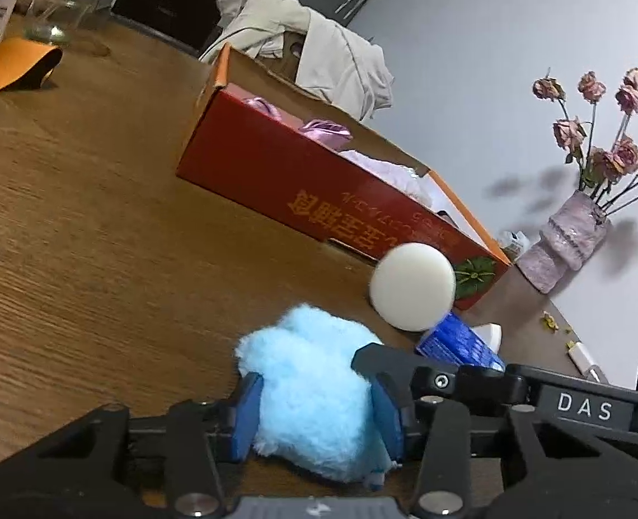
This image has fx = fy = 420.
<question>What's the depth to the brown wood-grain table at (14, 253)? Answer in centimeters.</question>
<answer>Maybe 14.8 centimeters.</answer>
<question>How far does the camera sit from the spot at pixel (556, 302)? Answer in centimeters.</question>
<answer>The camera is 89.8 centimeters from the spot at pixel (556, 302).</answer>
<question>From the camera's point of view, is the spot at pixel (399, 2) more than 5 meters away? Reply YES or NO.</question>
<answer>NO</answer>
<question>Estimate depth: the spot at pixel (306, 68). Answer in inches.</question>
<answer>43.7 inches.</answer>
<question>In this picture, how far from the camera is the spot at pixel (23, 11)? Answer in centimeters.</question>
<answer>Its depth is about 31.7 centimeters.</answer>
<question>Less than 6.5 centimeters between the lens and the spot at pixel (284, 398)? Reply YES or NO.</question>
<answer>NO</answer>
